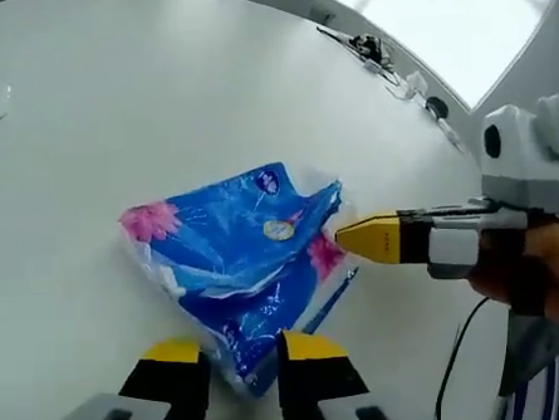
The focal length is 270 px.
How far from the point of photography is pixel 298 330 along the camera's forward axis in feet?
0.466

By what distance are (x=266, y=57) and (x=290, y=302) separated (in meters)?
0.377

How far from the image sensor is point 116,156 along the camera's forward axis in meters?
0.148

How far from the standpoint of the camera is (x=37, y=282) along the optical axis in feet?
0.278

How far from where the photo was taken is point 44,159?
0.119 m

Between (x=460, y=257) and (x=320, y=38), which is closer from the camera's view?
(x=460, y=257)

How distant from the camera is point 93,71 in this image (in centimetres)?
18.4

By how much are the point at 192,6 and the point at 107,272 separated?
1.891ft

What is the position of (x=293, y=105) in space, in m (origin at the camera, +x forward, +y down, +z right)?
(0.303, -0.126, 0.019)

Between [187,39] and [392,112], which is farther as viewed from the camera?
[392,112]

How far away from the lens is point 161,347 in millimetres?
86

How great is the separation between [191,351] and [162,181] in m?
0.108

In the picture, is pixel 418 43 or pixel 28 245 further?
pixel 418 43

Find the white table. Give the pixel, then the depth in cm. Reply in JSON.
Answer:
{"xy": [86, 82], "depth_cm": 17.1}

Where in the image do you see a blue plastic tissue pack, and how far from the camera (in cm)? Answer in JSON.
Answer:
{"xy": [230, 258], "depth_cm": 12.4}

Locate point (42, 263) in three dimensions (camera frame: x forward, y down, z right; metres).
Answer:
(0.091, 0.027, -0.118)

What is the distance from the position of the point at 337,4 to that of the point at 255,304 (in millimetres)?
2444

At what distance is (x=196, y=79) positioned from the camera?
24.4 cm

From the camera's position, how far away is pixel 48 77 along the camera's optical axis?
0.153 m
